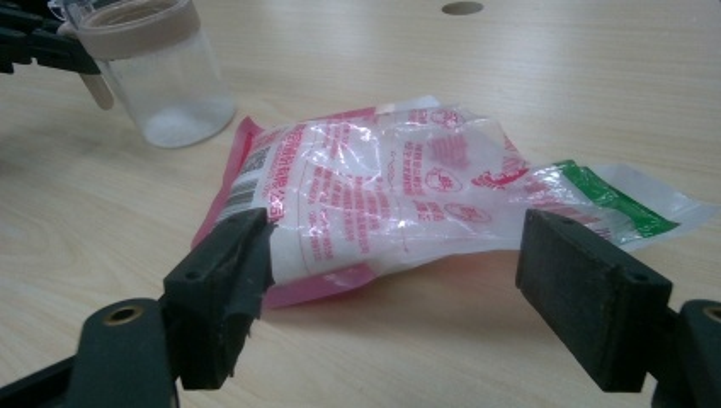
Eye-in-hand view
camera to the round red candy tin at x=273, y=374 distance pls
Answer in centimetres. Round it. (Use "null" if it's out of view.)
null
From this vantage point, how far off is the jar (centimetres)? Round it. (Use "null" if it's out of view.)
about 26 centimeters
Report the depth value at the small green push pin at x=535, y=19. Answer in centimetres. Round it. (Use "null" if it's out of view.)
null
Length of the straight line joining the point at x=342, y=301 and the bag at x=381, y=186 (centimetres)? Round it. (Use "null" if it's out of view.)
about 6 centimeters
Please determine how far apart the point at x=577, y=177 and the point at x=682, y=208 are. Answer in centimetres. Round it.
about 5 centimeters
